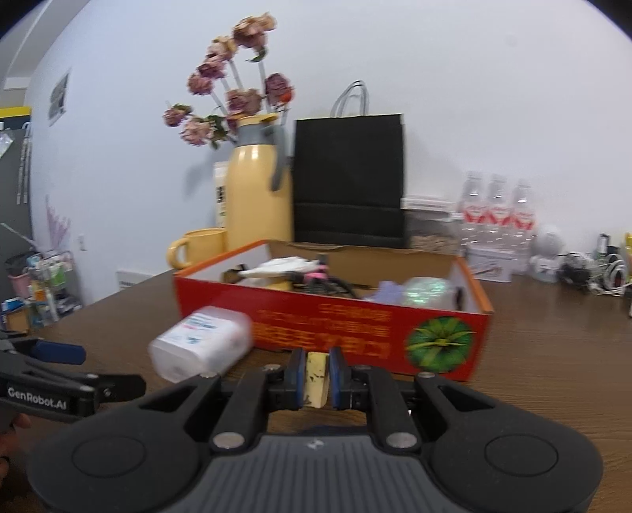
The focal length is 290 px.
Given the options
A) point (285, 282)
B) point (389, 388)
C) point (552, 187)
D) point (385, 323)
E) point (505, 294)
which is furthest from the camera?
point (552, 187)

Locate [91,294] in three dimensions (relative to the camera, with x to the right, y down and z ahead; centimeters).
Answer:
(-130.2, 5.4, 132.7)

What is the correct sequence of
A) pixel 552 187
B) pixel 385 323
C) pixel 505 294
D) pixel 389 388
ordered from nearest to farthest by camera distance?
pixel 389 388, pixel 385 323, pixel 505 294, pixel 552 187

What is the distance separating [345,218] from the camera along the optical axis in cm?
62.1

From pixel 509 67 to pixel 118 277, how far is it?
5.428ft

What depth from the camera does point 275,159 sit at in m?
0.483

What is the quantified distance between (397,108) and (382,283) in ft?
1.591

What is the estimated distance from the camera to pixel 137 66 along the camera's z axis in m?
0.799

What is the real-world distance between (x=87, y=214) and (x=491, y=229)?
5.576ft

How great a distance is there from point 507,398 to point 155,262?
1.170 m

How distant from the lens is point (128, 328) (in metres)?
0.333

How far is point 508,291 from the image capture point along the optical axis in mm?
466

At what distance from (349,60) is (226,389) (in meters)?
0.801

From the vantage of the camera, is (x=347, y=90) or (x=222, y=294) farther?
(x=347, y=90)

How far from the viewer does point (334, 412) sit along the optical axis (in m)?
0.212

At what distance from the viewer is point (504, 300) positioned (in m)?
0.423

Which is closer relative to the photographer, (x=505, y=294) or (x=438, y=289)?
(x=438, y=289)

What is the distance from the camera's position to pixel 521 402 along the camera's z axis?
19.9 cm

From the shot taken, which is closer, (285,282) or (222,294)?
(222,294)

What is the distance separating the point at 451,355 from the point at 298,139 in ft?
1.867

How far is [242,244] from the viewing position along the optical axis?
1.816 feet

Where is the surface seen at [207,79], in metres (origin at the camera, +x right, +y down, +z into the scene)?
(-0.263, -0.496, 0.546)

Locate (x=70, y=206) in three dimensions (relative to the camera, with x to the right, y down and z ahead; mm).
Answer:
(-1425, -450, 1205)
